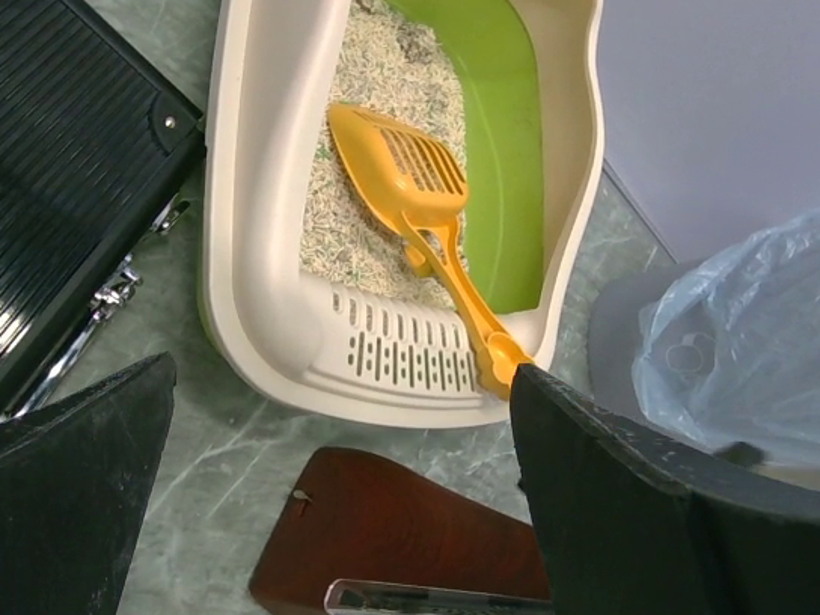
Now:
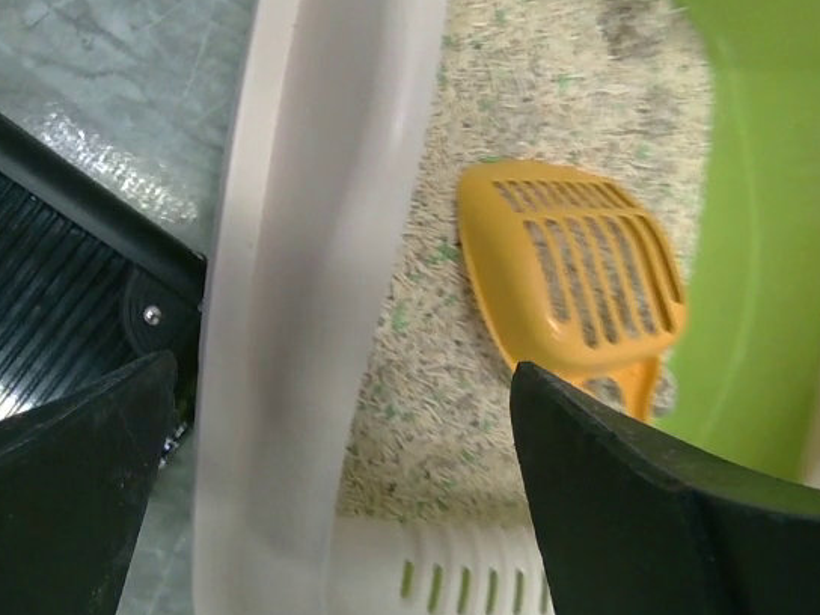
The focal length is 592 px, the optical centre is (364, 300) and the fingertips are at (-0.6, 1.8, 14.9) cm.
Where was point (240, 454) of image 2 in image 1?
[241, 191]
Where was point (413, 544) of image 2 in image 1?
[338, 288]
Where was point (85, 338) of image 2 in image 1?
[129, 125]
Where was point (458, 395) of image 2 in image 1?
[338, 249]
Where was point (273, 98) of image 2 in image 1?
[247, 5]
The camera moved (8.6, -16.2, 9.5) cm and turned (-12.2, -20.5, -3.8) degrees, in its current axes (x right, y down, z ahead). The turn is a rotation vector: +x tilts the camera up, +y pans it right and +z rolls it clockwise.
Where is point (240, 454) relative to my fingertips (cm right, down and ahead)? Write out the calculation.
Match in image 1: (241, 191)
Lens distortion: small
Without the rotation = (241, 191) rotated by (12.2, 20.5, 3.8) degrees = (467, 52)
Shift in y = 52 - 454 = -402 px
Pixels from centre = 52 - 300 = -248 px
Depth = (focal length * move down - pixels from centre * move ahead) / shift = (592 * (-16.2) - (-248) * 9.5) / (-402) = (-9590.4 - (-2356)) / (-402) = -7234.4 / (-402) = 18.0 cm
Right of the camera = (x - centre x) * depth / focal length = (240 - 364) * 18.0 / 592 = -3.8 cm
Down from the camera = (y - centre y) * depth / focal length = (454 - 300) * 18.0 / 592 = 4.7 cm
From the fingertips = (right, down, depth) - fingertips = (-3.8, 4.7, 18.0) - (-0.6, 1.8, 14.9) = (-3.2, 2.9, 3.1) cm
If I closed now, would that point be between the fingertips? no
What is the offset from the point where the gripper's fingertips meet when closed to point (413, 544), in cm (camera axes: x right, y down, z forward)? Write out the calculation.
Match in image 1: (338, 288)
Lens distortion: small
Without the rotation = (338, 288) rotated by (12.2, 20.5, 3.8) degrees = (565, 160)
Shift in y = 160 - 544 = -384 px
Pixels from centre = 160 - 300 = -140 px
Depth = (focal length * move down - pixels from centre * move ahead) / shift = (592 * (-16.2) - (-140) * 9.5) / (-384) = (-9590.4 - (-1330)) / (-384) = -8260.4 / (-384) = 21.5 cm
Right of the camera = (x - centre x) * depth / focal length = (413 - 364) * 21.5 / 592 = 1.8 cm
Down from the camera = (y - centre y) * depth / focal length = (544 - 300) * 21.5 / 592 = 8.9 cm
From the fingertips = (right, down, depth) - fingertips = (1.8, 8.9, 21.5) - (-0.6, 1.8, 14.9) = (2.4, 7.1, 6.6) cm
If I closed now, would that point be between the fingertips? no
